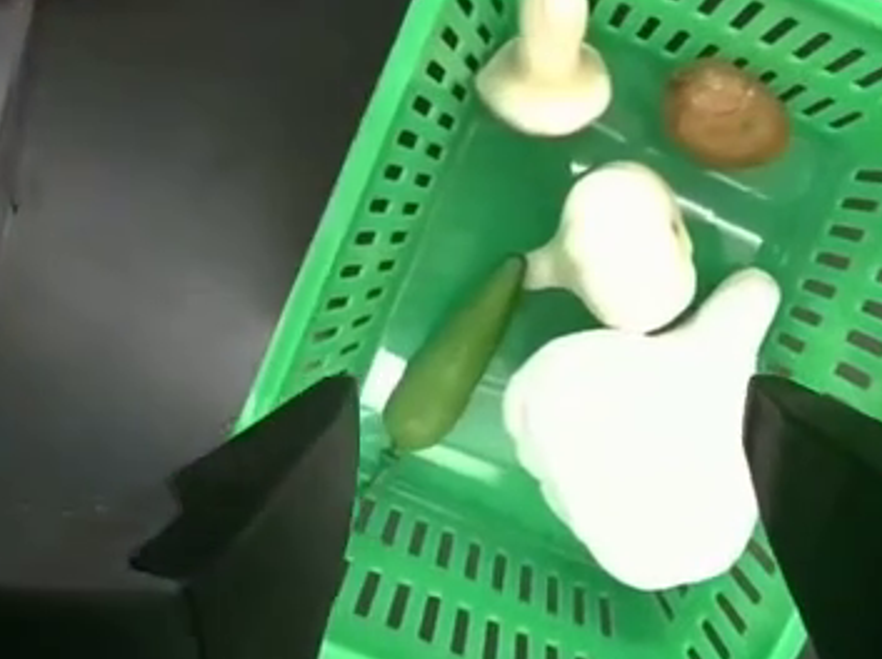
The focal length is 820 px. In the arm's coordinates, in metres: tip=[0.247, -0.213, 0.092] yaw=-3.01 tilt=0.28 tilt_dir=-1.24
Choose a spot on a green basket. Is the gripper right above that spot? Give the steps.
Green basket: at (485, 625)
Spot straight below the gripper: (562, 350)
Error right in the picture ≈ -0.016 m
Error up in the picture ≈ -0.062 m
Picture right, in the arm's axes = (cos(yaw), sin(yaw)) = (cos(-3.01), sin(-3.01)) = (-0.991, -0.131)
Picture up, in the arm's axes = (-sin(yaw), cos(yaw)) = (0.131, -0.991)
Move = error right × picture right + error up × picture up = -0.016 × (-0.991, -0.131) + (-0.062) × (0.131, -0.991) = (0.008, 0.064) m
New position = tip + move = (0.247, -0.213) + (0.008, 0.064) = (0.255, -0.149) m
Length of the move = √(0.008² + 0.064²) = 0.064 m
Lined up (within 0.02 m)? 0.064 ≥ 0.02, so no
